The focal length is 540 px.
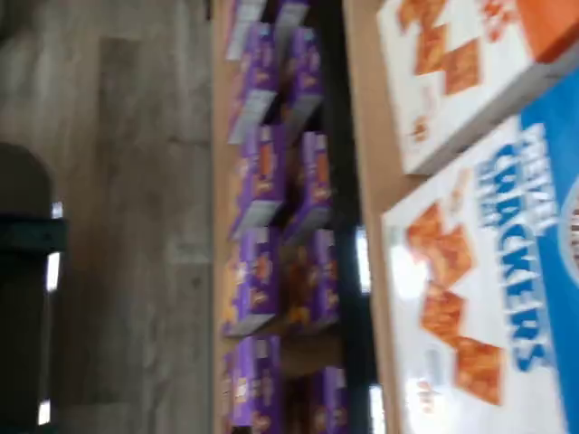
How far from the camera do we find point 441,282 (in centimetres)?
29.7

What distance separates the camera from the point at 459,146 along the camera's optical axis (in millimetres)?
349

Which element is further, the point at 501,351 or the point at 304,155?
the point at 304,155

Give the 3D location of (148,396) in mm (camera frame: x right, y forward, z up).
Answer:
(-261, 967, -299)

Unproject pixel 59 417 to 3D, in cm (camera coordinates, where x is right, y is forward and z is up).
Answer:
(-39.6, 91.4, -31.7)

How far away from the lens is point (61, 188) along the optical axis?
3.441 ft

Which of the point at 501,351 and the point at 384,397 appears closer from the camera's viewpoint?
the point at 501,351

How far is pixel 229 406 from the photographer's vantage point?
2.805 feet

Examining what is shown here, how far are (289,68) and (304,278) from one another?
405mm

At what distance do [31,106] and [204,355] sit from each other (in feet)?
1.973

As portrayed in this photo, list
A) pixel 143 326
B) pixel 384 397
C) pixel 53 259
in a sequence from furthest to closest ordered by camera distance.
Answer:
pixel 143 326
pixel 53 259
pixel 384 397

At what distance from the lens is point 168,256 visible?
3.488 feet

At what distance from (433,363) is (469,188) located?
0.097 m

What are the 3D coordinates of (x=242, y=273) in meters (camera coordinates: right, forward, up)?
(-0.083, 0.833, -0.072)

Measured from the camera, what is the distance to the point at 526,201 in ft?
0.789

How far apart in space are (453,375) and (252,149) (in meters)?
0.656

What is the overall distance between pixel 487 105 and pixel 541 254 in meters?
0.112

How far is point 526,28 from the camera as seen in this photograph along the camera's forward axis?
0.276 meters

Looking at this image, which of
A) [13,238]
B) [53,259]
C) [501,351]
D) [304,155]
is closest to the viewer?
[501,351]

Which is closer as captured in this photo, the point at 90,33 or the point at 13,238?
the point at 13,238

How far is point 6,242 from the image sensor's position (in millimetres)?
628

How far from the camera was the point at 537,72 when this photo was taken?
0.915 ft

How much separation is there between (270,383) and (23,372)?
12.33 inches
